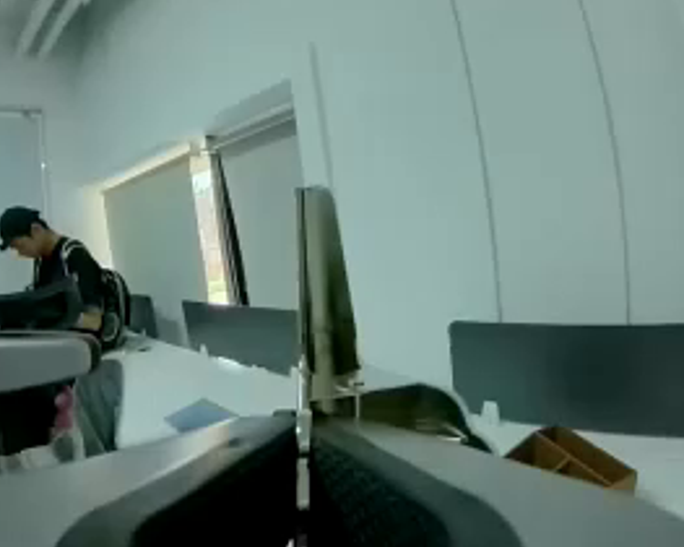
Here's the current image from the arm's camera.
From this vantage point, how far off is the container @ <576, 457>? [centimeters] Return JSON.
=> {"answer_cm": 62.7}
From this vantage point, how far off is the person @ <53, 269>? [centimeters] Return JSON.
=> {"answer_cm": 147.5}
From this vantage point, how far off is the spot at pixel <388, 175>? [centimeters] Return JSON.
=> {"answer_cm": 108.4}
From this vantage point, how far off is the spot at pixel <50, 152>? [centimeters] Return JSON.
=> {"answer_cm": 217.4}
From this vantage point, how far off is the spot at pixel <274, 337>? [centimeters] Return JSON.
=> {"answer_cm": 132.8}
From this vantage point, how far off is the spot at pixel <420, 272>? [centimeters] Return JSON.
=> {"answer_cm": 109.2}
